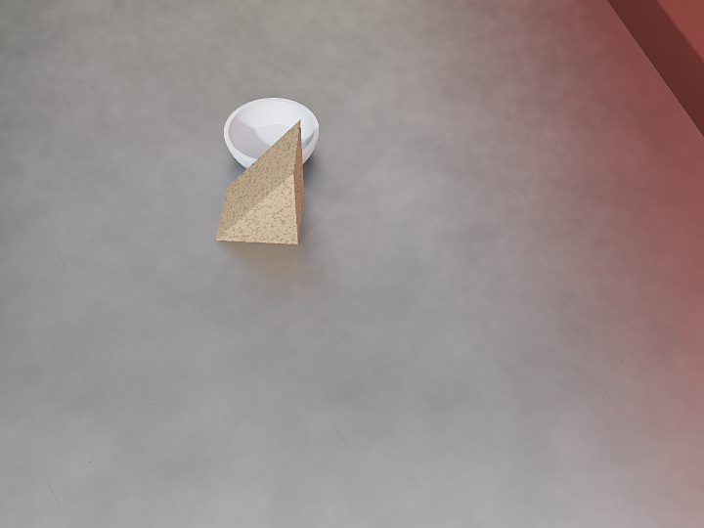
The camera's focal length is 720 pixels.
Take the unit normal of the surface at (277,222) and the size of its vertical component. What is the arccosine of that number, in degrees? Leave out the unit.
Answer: 90
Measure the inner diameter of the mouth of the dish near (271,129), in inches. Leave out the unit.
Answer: 2.8
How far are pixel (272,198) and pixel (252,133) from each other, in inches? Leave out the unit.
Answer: 5.1
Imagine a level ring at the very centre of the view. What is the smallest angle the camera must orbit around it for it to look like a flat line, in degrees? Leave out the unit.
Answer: 54
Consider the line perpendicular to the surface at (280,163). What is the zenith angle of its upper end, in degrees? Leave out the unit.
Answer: 51
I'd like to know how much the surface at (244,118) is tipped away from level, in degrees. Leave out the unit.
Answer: 72
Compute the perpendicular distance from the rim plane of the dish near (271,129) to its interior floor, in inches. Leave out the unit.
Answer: 0.8
